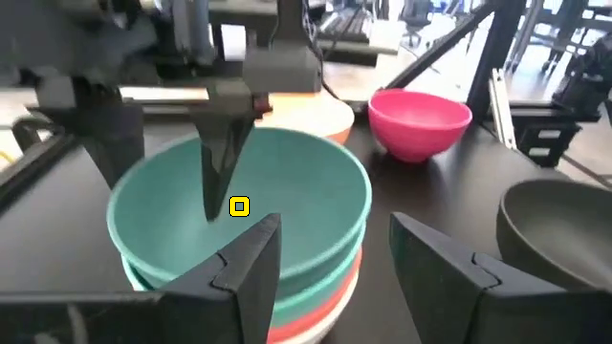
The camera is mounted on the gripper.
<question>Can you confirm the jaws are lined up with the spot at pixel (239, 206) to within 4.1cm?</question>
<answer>No</answer>
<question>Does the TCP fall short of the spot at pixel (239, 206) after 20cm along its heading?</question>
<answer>No</answer>
